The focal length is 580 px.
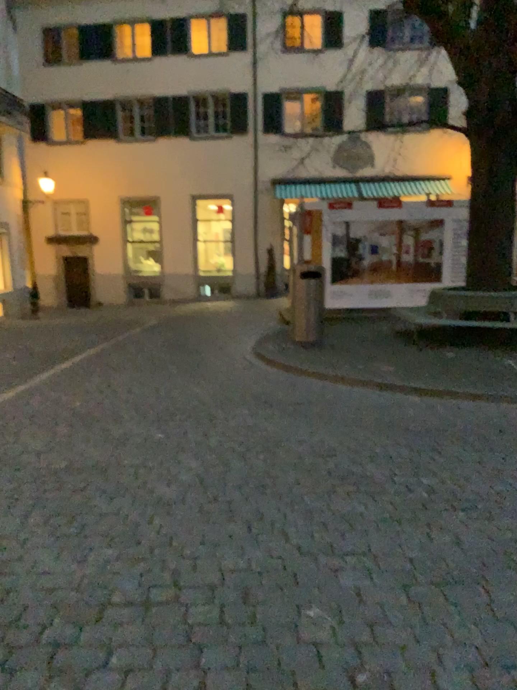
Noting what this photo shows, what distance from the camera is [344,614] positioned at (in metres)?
2.26

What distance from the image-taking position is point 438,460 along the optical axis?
3.91 metres

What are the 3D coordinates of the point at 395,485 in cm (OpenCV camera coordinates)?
(84, 90, 352)

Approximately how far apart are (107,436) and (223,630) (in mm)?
2589

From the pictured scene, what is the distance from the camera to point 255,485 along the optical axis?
3.56 metres

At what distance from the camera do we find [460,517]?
308 cm

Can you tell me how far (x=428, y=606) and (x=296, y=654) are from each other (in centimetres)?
61

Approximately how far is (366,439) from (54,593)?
2.58 m

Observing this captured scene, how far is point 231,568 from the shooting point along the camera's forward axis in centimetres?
260

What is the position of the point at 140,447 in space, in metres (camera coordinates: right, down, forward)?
(-0.87, 0.81, 4.28)

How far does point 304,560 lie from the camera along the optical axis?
2.66 meters

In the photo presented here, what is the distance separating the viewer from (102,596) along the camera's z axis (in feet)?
7.94

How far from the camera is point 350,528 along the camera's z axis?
117 inches

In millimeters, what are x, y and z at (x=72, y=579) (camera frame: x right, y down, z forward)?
(-816, 1068, 2549)

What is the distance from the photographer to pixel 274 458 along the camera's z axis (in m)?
4.03

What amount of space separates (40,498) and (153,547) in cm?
99
